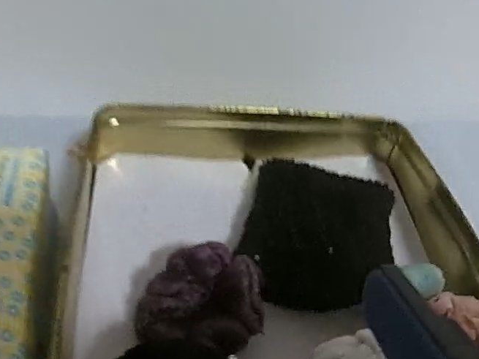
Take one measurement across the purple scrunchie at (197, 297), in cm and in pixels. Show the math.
Physical span ~ 5.2 cm
Opposite edges: (144, 288), (264, 304)
Span in the image = sqrt((264 - 144)**2 + (304 - 288)**2) = 121 px
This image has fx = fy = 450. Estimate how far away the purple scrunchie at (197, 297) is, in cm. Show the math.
Depth = focal length * physical span / span in the image = 450 * 5.2 / 121 = 19.3 cm
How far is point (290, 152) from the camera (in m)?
0.287
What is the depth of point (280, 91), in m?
0.331
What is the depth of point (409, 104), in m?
0.351
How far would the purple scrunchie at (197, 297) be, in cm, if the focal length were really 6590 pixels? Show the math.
Depth = focal length * physical span / span in the image = 6590 * 5.2 / 121 = 283.2 cm
